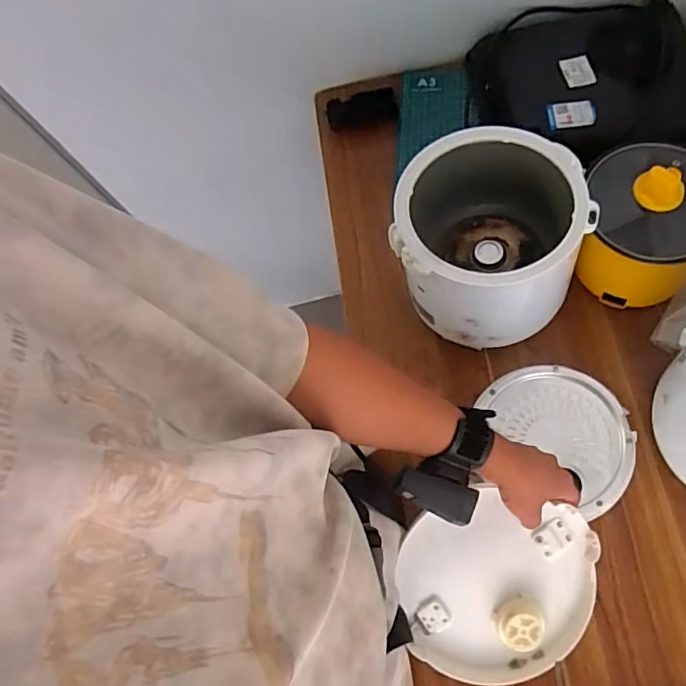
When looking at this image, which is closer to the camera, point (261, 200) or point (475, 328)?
point (475, 328)

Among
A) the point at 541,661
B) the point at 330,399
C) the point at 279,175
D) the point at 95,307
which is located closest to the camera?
the point at 95,307

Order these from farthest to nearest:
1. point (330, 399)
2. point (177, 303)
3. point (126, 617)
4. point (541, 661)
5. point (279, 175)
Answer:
point (279, 175) > point (541, 661) > point (330, 399) > point (177, 303) > point (126, 617)

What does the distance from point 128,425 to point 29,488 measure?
63 mm

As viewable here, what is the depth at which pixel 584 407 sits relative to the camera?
622mm

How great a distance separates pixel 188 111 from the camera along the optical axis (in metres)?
1.438

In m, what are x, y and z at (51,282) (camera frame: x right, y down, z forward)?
(-0.120, -0.023, 0.262)

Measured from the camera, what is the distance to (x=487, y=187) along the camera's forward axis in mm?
687

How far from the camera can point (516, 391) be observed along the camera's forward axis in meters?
0.658

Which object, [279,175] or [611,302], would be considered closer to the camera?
[611,302]

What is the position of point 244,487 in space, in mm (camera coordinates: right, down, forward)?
(-48, 76, 288)

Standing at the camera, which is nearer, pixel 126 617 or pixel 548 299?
pixel 126 617

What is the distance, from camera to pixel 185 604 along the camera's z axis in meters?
0.255

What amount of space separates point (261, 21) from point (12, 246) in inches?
47.15

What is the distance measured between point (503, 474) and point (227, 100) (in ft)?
4.005

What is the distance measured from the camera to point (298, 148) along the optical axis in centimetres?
136.2

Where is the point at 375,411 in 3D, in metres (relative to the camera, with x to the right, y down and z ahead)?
(0.027, 0.054, 0.412)

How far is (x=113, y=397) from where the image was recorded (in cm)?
26.5

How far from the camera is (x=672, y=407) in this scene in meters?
0.545

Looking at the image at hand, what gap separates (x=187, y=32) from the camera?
4.329 feet

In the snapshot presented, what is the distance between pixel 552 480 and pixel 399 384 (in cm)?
20.1

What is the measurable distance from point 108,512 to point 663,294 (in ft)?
2.188

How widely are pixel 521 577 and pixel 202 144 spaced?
49.81 inches
